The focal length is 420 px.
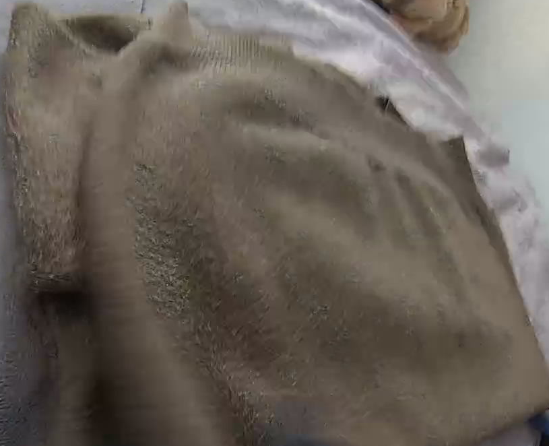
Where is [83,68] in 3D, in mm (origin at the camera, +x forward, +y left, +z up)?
(164, 82, 73)

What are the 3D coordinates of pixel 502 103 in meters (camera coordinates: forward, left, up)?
(1.373, -0.870, 0.488)

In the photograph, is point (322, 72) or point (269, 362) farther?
point (322, 72)

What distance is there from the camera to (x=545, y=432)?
269 millimetres

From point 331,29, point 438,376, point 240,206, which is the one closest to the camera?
point 240,206

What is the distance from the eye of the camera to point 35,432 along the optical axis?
8.9 cm

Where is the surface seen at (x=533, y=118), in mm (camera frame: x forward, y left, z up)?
(1274, -949, 423)

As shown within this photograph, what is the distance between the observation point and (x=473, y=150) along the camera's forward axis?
49.3cm

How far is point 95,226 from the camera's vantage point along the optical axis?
4.44 inches

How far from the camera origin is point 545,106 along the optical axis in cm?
123.7

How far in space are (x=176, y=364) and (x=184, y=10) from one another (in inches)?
9.06

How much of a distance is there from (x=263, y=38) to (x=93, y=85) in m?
0.18

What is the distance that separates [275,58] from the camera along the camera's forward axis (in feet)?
0.87

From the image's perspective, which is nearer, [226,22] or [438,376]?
[438,376]

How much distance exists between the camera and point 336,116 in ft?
0.90

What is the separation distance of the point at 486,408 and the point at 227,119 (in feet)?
0.73

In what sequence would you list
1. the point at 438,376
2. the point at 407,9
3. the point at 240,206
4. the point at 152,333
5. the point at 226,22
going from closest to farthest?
the point at 152,333 < the point at 240,206 < the point at 438,376 < the point at 226,22 < the point at 407,9

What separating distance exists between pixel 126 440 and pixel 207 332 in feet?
0.15

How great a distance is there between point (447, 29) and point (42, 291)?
86.6cm

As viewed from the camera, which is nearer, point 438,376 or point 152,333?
point 152,333

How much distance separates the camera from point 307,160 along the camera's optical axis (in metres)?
0.21

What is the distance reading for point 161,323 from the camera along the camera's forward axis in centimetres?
11.6

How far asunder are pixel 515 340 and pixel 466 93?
21.72 inches
